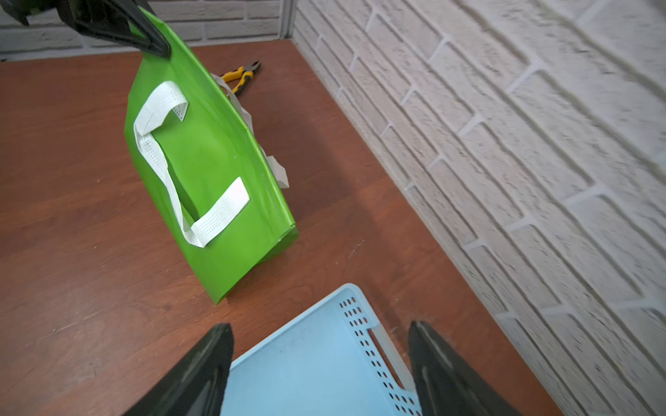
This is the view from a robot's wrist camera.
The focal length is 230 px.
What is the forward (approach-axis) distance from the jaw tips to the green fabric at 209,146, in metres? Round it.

0.18m

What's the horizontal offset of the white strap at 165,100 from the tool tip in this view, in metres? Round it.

left by 0.16m

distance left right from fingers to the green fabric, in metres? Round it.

left by 0.12m

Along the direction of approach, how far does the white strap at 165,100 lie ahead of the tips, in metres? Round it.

0.20m

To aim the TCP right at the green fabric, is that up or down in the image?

up

